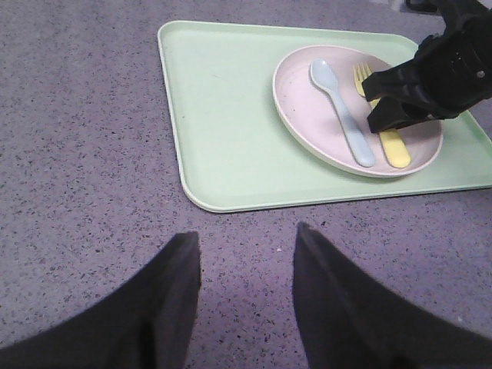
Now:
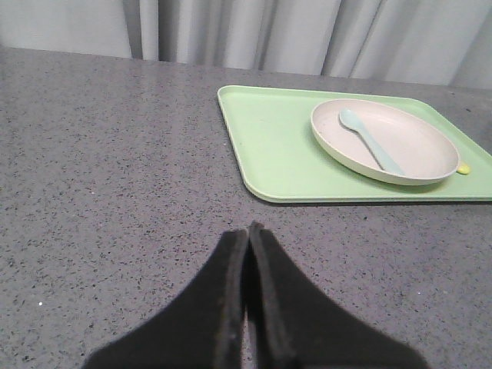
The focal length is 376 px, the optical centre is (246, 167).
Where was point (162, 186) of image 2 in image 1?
[75, 193]
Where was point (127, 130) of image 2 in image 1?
[32, 100]
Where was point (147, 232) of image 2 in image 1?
[52, 270]
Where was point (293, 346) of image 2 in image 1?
on the gripper
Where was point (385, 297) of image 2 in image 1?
hidden
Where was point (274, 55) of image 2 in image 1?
out of view
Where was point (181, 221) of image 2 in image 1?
[96, 249]
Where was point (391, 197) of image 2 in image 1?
[357, 196]
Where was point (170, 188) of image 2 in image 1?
[85, 196]
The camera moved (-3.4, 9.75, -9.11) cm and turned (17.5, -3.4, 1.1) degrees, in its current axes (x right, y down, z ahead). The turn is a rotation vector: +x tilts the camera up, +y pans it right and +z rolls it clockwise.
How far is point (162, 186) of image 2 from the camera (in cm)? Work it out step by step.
In image 1: (75, 193)
Lens distortion: small
Without the rotation = (75, 193) rotated by (-17.5, 3.4, -1.1) degrees = (92, 316)
Disparity in y = 316 - 186 = 130 px
Pixels from centre = 316 - 167 = 149 px
Depth = (focal length · move down - pixels from centre · move ahead) / disparity = (376 · 9.75 - 149 · (-9.11)) / 130 = (3666 - (-1357.39)) / 130 = 5023.39 / 130 = 38.6 cm
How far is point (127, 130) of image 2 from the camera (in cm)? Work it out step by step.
In image 1: (32, 100)
Lens distortion: small
Without the rotation = (32, 100) rotated by (-17.5, 3.4, -1.1) degrees = (62, 220)
Disparity in y = 220 - 130 = 90 px
Pixels from centre = 220 - 167 = 53 px
Depth = (focal length · move down - pixels from centre · move ahead) / disparity = (376 · 9.75 - 53 · (-9.11)) / 90 = (3666 - (-482.83)) / 90 = 4148.83 / 90 = 46.1 cm
